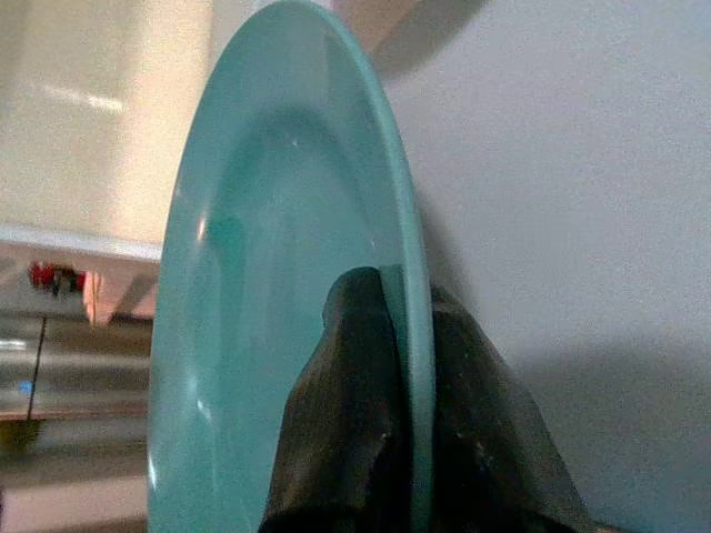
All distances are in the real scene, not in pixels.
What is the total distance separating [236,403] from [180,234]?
0.286ft

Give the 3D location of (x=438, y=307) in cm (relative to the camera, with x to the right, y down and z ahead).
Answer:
(1.3, 0.7, 7.2)

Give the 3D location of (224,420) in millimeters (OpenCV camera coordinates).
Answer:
(-59, 72, 203)

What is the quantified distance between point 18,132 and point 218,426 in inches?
16.24

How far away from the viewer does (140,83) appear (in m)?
0.512

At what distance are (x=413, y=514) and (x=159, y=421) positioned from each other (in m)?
0.192

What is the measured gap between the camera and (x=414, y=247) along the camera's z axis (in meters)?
0.066

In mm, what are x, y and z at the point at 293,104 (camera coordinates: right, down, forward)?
(-18, -47, 134)

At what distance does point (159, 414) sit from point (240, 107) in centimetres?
15.2

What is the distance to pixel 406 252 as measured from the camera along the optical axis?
6.6cm

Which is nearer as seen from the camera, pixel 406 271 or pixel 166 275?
pixel 406 271

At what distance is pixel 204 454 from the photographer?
206 mm

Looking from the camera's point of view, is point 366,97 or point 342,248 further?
point 342,248

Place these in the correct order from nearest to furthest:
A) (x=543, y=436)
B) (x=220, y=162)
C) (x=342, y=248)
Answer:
(x=543, y=436)
(x=342, y=248)
(x=220, y=162)

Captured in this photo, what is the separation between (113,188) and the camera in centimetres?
47.7

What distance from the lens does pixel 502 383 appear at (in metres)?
0.063

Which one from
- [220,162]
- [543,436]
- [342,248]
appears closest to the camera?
[543,436]

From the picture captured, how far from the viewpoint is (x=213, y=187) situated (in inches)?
8.03

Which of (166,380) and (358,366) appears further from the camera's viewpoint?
(166,380)

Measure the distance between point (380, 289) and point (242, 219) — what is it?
0.410 ft

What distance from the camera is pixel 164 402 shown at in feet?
0.724

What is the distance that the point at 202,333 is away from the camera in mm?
223

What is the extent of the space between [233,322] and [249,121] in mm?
89
